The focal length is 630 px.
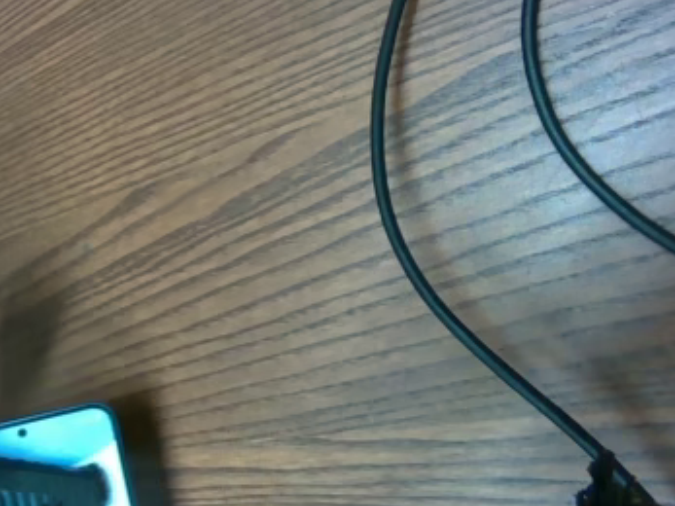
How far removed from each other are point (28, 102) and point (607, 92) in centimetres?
26.1

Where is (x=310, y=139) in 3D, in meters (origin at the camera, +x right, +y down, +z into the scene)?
(-0.011, -0.044, 0.246)

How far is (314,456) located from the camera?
0.823ft

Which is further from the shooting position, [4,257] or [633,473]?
[4,257]

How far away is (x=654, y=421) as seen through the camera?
0.203m

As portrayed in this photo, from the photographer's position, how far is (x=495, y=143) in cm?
21.9

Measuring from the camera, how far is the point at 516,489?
22.0 cm

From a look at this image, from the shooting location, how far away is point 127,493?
0.833 feet

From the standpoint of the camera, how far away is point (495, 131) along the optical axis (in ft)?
0.718

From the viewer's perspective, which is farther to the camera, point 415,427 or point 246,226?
point 246,226

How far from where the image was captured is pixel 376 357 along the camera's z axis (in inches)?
9.41

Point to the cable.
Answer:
(438, 302)

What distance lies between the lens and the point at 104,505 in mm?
256

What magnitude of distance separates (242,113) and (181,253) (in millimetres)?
66

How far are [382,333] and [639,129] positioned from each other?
10.7cm

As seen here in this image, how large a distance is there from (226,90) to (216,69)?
0.034 ft

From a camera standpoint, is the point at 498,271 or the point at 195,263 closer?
the point at 498,271

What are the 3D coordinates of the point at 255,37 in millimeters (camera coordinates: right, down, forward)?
(-33, -86, 254)
